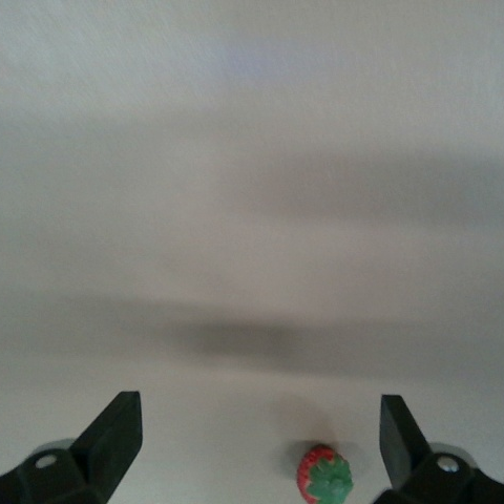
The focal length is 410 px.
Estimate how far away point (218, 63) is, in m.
0.17
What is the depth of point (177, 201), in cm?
19.1
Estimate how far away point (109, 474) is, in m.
0.12
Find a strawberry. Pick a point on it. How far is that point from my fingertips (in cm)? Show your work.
Where the fingertips would meet: at (264, 401), depth ≈ 16.4 cm
Strawberry: at (326, 475), depth ≈ 22.6 cm
Ahead = object depth - fingertip depth = 22.6 - 16.4 = 6.2 cm
Right of the fingertips ≈ 3.0 cm
Down from the fingertips ≈ 6.4 cm
Distance = √(ahead² + right² + down²) = √(6.2² + 3.0² + 6.4²) = 9.4 cm
